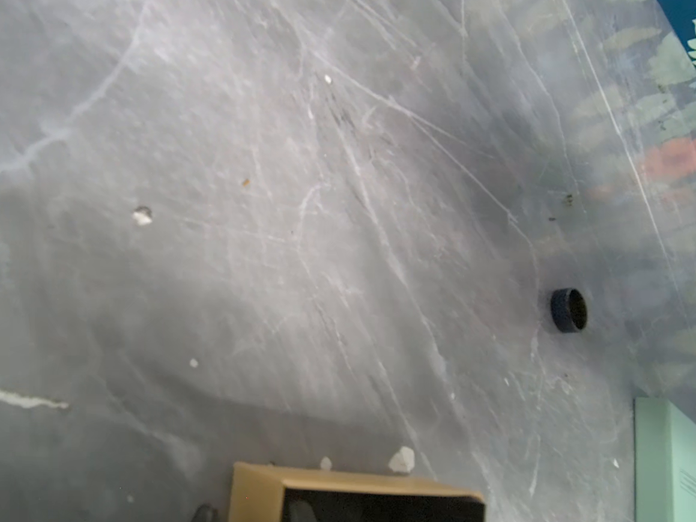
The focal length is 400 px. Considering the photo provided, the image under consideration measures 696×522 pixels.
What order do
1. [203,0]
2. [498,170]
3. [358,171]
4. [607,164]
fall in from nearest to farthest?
1. [203,0]
2. [358,171]
3. [498,170]
4. [607,164]

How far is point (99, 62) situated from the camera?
0.102 meters

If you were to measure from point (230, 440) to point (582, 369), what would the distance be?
21.4 cm

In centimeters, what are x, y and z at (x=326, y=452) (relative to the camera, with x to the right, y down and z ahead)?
(-0.7, 5.7, 12.6)

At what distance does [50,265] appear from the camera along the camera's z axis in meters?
0.084

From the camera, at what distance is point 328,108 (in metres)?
0.158

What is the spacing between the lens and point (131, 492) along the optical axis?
0.086m

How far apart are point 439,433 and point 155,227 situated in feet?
0.414

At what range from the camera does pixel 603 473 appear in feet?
0.798

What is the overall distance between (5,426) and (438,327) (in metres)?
0.149

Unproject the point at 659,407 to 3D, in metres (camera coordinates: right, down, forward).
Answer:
(0.178, 0.083, 0.280)

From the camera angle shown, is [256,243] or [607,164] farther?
[607,164]

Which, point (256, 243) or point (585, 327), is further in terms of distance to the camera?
point (585, 327)

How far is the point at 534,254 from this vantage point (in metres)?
0.240

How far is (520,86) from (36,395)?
0.926ft

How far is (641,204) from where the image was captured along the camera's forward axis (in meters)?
0.369

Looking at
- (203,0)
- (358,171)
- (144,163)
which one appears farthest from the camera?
(358,171)

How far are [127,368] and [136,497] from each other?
0.096 feet

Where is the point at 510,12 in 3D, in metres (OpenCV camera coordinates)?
(0.091, -0.137, 0.282)

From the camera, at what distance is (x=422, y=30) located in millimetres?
212

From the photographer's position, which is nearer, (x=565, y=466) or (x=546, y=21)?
(x=565, y=466)

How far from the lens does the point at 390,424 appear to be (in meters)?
0.146

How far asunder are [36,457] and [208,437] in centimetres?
4.1
